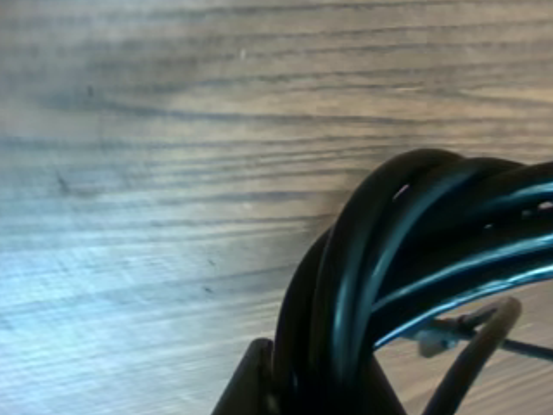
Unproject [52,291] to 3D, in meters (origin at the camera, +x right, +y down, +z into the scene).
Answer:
(-0.076, 0.028, 0.200)

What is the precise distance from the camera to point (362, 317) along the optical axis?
8.4cm

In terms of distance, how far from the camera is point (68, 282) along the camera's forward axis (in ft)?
0.656

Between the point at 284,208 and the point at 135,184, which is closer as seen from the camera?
the point at 135,184

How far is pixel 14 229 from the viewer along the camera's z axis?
18.4cm

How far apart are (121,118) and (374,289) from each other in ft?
0.393

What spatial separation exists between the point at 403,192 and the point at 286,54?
0.366 ft

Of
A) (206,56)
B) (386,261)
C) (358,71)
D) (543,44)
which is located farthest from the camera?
(543,44)

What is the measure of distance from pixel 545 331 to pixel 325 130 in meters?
0.214

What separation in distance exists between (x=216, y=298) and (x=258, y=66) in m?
0.093

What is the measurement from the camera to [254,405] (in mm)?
72

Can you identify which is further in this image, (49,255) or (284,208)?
(284,208)

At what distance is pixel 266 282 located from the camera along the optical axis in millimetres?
232

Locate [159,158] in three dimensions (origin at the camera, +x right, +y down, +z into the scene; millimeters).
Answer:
(-38, -17, 190)

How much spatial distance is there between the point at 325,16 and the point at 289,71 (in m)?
0.022

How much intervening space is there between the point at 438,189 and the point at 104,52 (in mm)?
119

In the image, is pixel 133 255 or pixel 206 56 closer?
pixel 206 56

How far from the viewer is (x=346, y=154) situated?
21.6 centimetres

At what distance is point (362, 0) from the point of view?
18.8 centimetres

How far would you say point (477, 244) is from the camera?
0.287 feet

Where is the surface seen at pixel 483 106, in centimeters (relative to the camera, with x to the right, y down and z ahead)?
(8.7, -4.3, 22.9)

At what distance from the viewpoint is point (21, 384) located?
0.698ft

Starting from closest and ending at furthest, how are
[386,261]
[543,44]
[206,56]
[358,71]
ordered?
[386,261] < [206,56] < [358,71] < [543,44]
